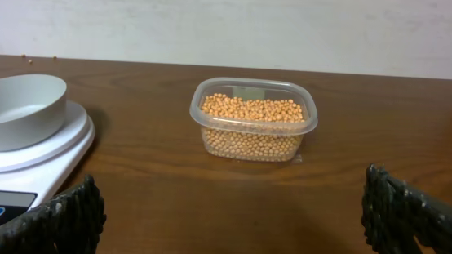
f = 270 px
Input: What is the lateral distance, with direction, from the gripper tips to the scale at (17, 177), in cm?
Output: Left by 22.6 centimetres
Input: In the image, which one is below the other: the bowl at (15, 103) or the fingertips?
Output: The fingertips
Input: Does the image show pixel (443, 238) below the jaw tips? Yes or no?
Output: Yes
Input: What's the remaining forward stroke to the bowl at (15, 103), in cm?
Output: 24.7 centimetres
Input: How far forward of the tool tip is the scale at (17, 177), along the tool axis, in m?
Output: 0.152 metres
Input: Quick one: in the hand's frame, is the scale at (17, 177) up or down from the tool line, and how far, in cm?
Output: Down by 11.7 centimetres
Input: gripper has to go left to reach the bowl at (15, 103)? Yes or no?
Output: Yes
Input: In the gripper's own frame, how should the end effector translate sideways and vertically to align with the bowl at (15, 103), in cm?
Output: Left by 28.4 centimetres, down by 7.2 centimetres
